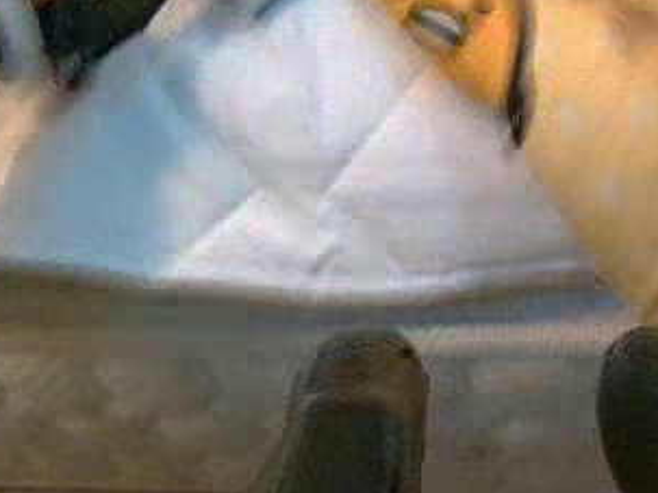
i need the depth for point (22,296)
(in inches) approximately 17.2 inches
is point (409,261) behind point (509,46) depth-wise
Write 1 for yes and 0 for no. 1
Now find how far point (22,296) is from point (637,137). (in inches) approximately 11.6 inches
